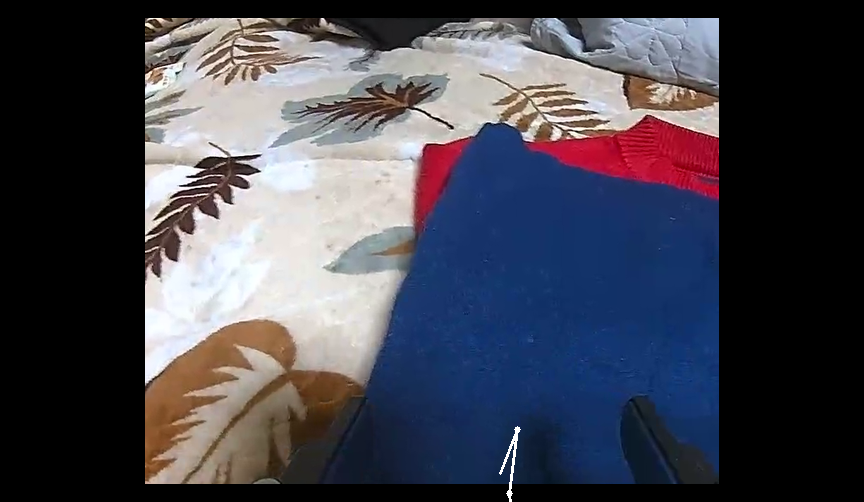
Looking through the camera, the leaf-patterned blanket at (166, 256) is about 0.24 m away.
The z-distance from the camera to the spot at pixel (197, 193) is 0.28 m.
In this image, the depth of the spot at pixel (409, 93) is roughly 0.37 m.
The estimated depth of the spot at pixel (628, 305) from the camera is 0.19 m.
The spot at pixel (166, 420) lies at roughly 0.17 m from the camera.
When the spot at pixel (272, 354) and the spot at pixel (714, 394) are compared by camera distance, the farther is the spot at pixel (272, 354).
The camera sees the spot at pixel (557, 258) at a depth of 0.21 m.
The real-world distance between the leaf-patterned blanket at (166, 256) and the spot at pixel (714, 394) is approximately 0.32 m.
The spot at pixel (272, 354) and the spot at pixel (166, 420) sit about 0.07 m from each other.
